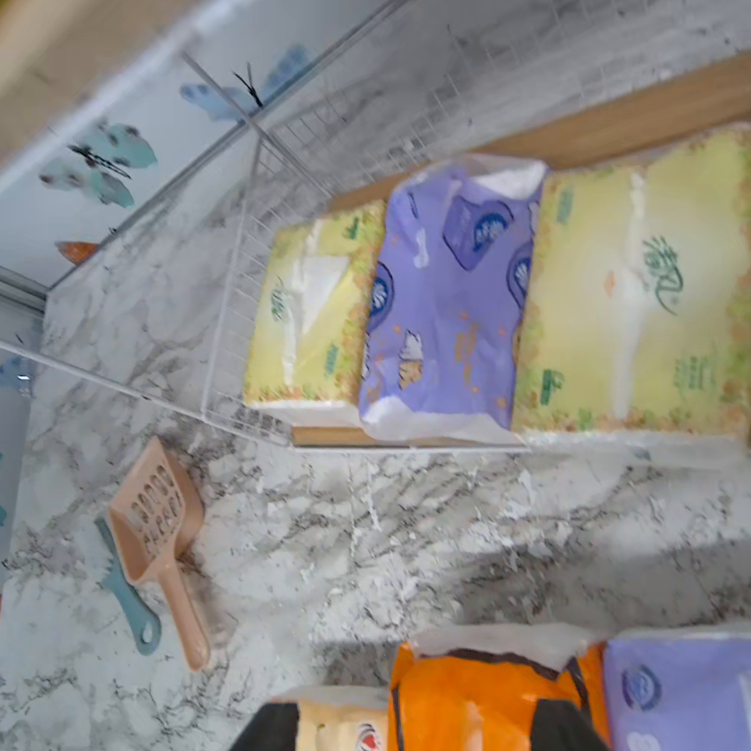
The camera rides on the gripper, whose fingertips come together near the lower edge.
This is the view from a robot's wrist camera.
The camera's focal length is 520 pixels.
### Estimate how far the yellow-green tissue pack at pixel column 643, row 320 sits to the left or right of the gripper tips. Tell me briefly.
About 4 in right.

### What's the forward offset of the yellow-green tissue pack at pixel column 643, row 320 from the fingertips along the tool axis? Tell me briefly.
6 in.

